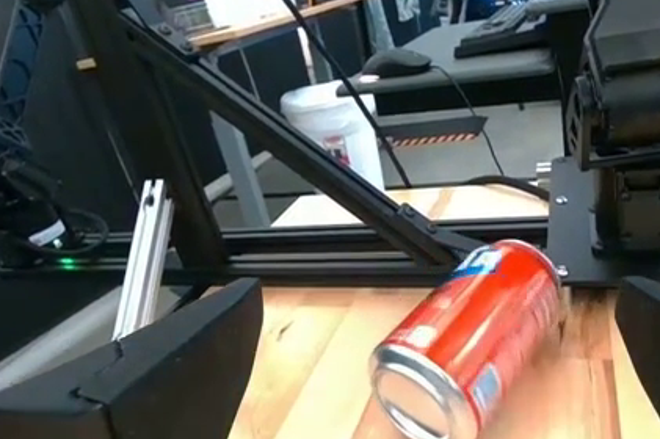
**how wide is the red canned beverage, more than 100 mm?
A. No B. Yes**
A

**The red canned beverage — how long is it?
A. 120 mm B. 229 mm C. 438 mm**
A

